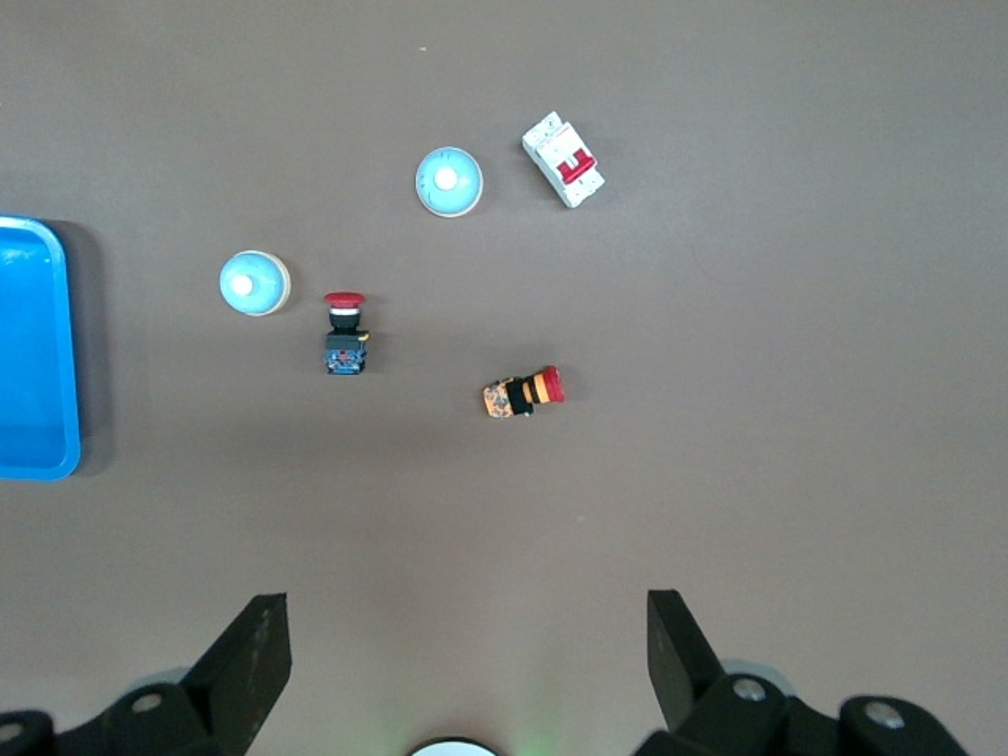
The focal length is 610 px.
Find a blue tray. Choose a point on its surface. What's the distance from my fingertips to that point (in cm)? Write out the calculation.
Where the fingertips would meet: at (467, 602), depth ~ 16.4 cm
Blue tray: at (40, 429), depth ~ 63.7 cm
Ahead = object depth - fingertip depth = 63.7 - 16.4 = 47.3 cm
Right of the fingertips ~ -48.3 cm
Down from the fingertips ~ -0.8 cm
Total distance = sqrt(ahead**2 + right**2 + down**2) = sqrt(47.3**2 + (-48.3)**2 + (-0.8)**2) = 67.6 cm
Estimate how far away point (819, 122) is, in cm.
57.8
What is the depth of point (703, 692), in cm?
11.2
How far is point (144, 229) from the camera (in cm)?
59.8
